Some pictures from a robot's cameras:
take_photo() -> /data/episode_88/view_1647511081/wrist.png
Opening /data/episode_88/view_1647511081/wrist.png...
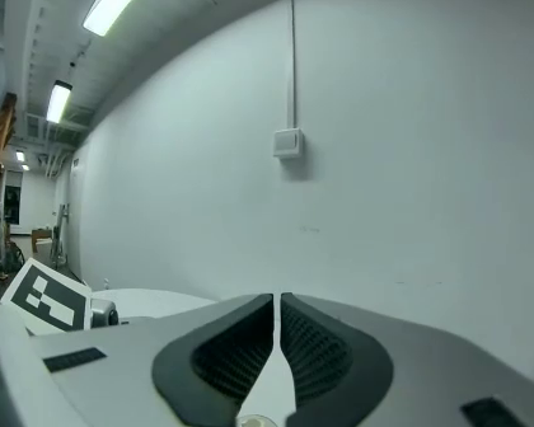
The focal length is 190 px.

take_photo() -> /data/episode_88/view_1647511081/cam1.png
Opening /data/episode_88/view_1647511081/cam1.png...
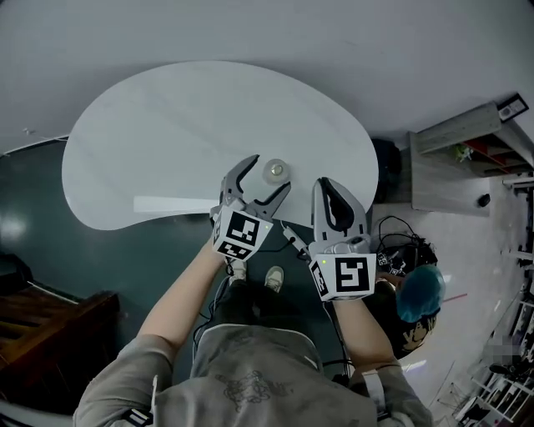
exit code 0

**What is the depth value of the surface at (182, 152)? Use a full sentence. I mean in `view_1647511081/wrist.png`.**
The estimated depth of the surface at (182, 152) from the camera is 0.848 m.

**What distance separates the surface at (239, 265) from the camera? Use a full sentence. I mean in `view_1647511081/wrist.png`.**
The camera sees the surface at (239, 265) at a depth of 0.670 m.

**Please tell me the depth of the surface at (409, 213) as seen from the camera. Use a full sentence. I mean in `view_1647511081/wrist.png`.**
The distance from the camera to the surface at (409, 213) comes out to 0.420 m.

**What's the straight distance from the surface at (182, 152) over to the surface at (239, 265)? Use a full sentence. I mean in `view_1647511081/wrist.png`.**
The 3D distance between the surface at (182, 152) and the surface at (239, 265) comes to 0.589 m.

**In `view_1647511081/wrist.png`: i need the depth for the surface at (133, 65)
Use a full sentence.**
The z-distance from the camera to the surface at (133, 65) is 1.376 m.

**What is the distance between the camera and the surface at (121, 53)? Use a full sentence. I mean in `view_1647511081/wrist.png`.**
The estimated depth of the surface at (121, 53) from the camera is 1.196 m.

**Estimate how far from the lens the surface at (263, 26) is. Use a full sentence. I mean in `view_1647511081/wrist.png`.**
The range from the camera to the surface at (263, 26) is 0.656 m.

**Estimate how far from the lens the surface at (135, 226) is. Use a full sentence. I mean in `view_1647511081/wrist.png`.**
Seen from the camera, the surface at (135, 226) lies at a depth of 1.061 m.

